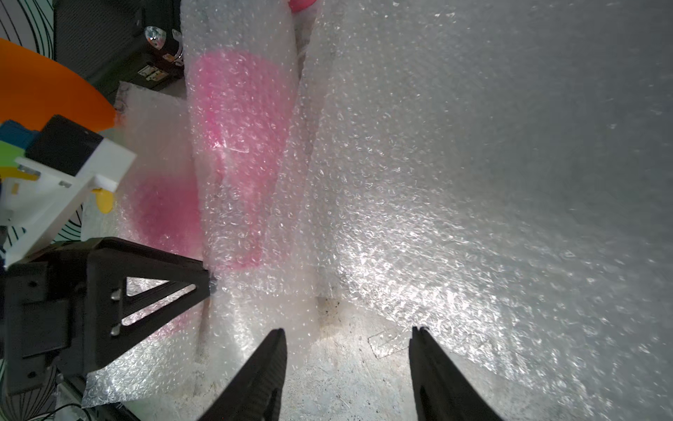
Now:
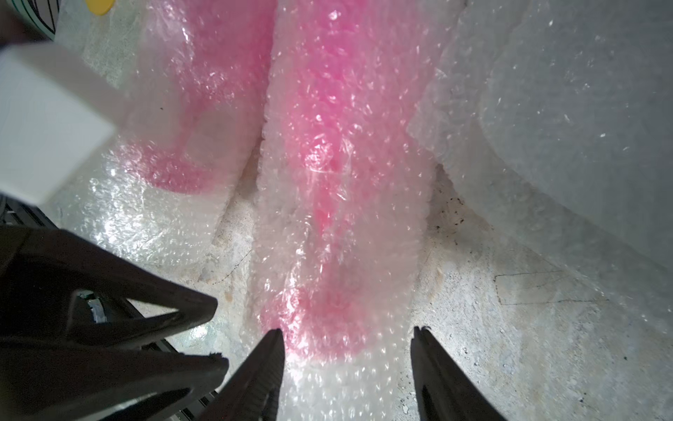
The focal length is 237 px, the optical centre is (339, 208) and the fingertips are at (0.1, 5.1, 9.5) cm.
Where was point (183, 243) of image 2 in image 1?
[169, 373]
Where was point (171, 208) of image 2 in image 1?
[155, 351]
